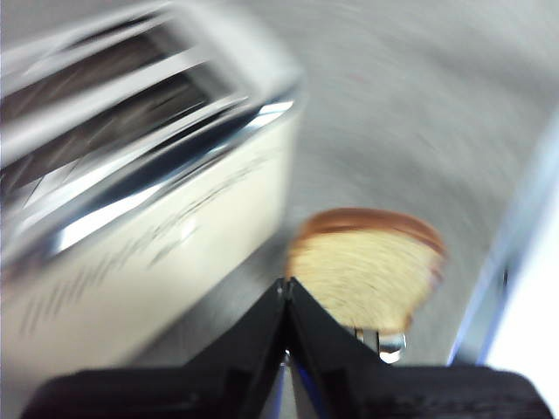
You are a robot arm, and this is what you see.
1. depth of pixel column 175, row 30
Reply in plain English.
As far as I can tell, pixel column 175, row 30 is 278 millimeters from the camera.
2. pixel column 401, row 60 vs pixel column 413, row 296, which is further away
Reply in plain English.
Between pixel column 401, row 60 and pixel column 413, row 296, the one lying at greater depth is pixel column 401, row 60.
3. Estimate the real-world distance between pixel column 175, row 30 and pixel column 538, row 233. Reply in plain English.
The straight-line distance between pixel column 175, row 30 and pixel column 538, row 233 is 390 millimeters.
4. distance from camera to pixel column 218, row 214? Reply in plain English.
The camera is separated from pixel column 218, row 214 by 270 millimeters.
5. What distance is there between pixel column 500, row 259 and pixel column 218, row 214? Reply in plain English.
A straight line from pixel column 500, row 259 to pixel column 218, row 214 would be 288 millimeters long.
6. What depth does the camera see pixel column 500, row 259 at? Reply in plain English.
Pixel column 500, row 259 has a depth from the camera of 392 millimeters.
7. What's the depth to pixel column 538, row 233? Reply in plain English.
The photo places pixel column 538, row 233 at a depth of 409 millimeters.
8. Give the 3D distance separating pixel column 413, row 296 and pixel column 212, row 217. Reply in plain English.
As the crow flies, pixel column 413, row 296 to pixel column 212, row 217 is 156 millimeters.
